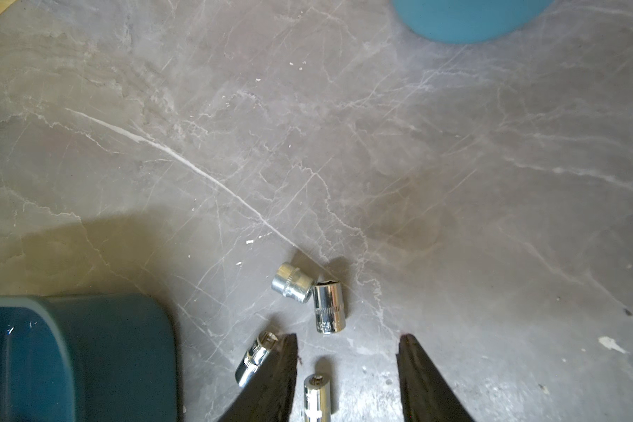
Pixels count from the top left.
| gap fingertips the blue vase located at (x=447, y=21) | 15.7 centimetres |
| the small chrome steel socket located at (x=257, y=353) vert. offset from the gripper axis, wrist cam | down 5.2 centimetres |
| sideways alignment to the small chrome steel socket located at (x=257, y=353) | left 5.2 centimetres |
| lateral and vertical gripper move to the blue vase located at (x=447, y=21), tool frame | right 5.5 centimetres / up 11.6 centimetres |
